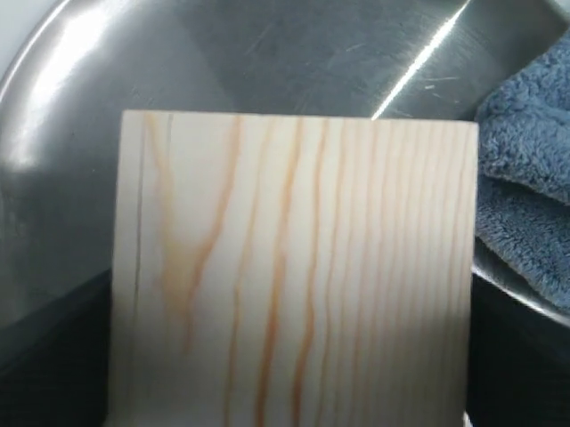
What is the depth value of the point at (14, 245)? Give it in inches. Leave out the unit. 7.2
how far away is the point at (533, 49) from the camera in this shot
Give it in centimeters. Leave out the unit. 18.4
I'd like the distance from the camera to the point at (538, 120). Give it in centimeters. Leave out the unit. 14.3
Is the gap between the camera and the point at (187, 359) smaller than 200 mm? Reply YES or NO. YES
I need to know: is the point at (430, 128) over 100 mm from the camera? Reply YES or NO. NO
